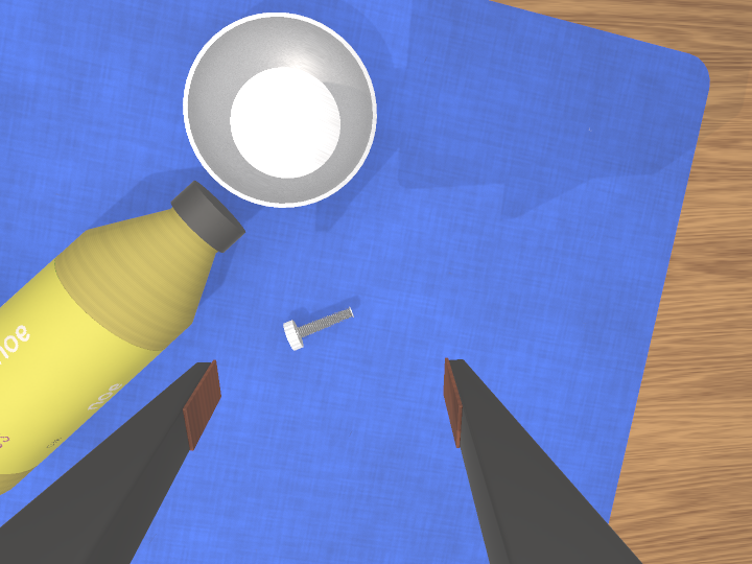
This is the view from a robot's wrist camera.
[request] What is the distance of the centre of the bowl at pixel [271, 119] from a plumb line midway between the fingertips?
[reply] 10 centimetres
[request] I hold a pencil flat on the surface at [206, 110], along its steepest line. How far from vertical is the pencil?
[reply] 38°
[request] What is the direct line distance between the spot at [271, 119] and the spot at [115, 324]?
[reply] 11 centimetres
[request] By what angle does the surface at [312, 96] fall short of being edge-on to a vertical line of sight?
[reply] 90°
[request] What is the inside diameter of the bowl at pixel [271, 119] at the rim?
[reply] 8 centimetres
